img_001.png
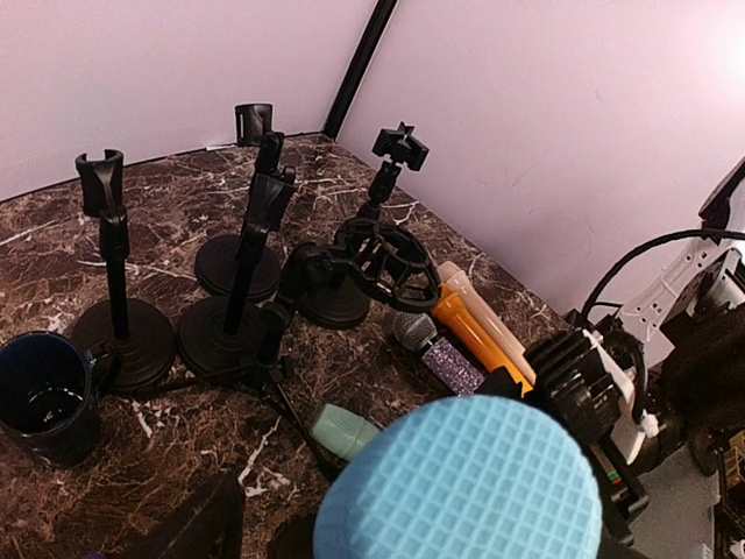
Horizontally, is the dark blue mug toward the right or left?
left

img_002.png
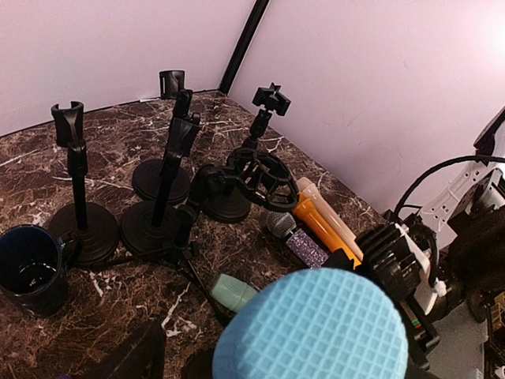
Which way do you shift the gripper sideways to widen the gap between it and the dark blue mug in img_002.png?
right

